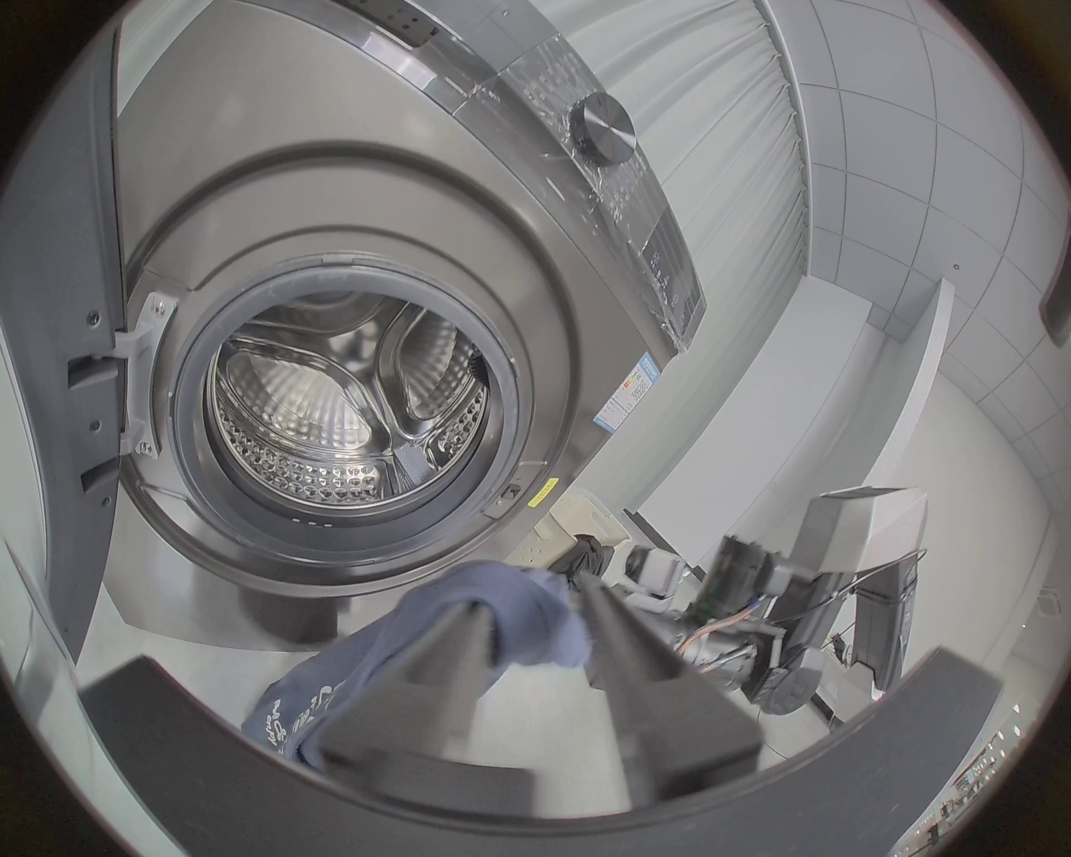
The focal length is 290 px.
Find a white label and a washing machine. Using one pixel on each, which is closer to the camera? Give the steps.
White label: pixel (641, 379), depth ≈ 36.8 cm
Washing machine: pixel (399, 251), depth ≈ 16.3 cm
Comparison: 16.3 < 36.8
Closer: washing machine
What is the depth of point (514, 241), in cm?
19.6
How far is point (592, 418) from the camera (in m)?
0.36
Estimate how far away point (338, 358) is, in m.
0.42
